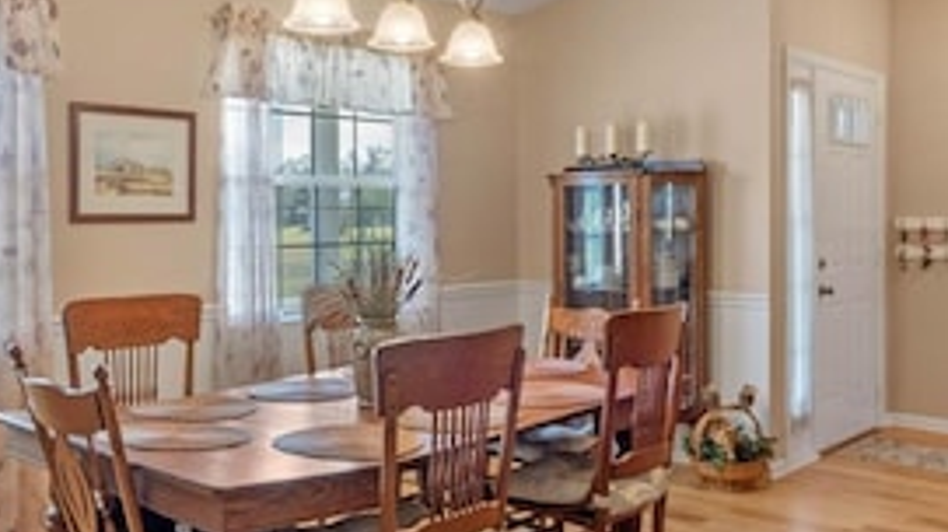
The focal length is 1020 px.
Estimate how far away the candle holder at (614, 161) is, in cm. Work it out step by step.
Endpoints: (571, 165), (648, 165)
True size ~ 40.0 cm
Size in pixels = 648 - 571 = 77 px
Depth = focal length * true size / size in pixels = 1020 * 40.0 / 77 = 529.9 cm
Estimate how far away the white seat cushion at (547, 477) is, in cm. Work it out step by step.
Endpoints: (511, 479), (594, 481)
True size ~ 25.3 cm
Size in pixels = sqrt((594 - 511)**2 + (481 - 479)**2) = 83 px
Depth = focal length * true size / size in pixels = 1020 * 25.3 / 83 = 310.9 cm
